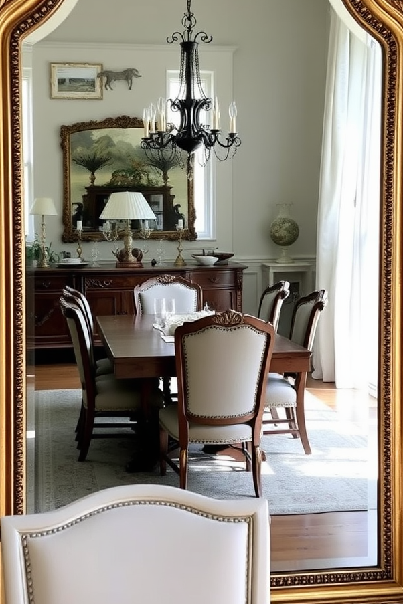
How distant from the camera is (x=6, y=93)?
2539mm

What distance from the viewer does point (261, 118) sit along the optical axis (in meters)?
6.27

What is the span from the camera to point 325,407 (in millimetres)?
3588

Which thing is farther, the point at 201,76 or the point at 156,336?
the point at 201,76

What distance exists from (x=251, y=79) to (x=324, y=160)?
1.63m

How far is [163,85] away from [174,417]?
3.54 m

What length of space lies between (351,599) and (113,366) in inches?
49.0

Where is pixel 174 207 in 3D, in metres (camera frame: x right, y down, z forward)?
(-0.20, -0.69, 6.42)

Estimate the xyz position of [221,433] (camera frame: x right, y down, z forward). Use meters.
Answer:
(0.07, 0.49, 3.32)

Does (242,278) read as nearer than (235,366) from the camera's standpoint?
No

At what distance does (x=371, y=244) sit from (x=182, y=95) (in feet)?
11.2

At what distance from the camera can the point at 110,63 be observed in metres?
6.21

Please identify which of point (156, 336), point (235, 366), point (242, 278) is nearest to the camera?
point (235, 366)

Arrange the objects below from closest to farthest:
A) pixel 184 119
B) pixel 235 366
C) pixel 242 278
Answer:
pixel 235 366, pixel 184 119, pixel 242 278

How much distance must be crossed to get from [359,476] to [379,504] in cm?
39

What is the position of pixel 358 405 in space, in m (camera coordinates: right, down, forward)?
(0.58, 0.38, 3.36)

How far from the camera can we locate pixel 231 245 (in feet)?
20.9

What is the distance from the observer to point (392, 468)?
114 inches

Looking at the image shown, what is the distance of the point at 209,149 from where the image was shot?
582 centimetres

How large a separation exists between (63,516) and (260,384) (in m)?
1.94

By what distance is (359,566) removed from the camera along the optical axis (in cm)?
291

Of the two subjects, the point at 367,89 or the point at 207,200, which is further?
the point at 207,200

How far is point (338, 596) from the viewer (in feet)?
9.41
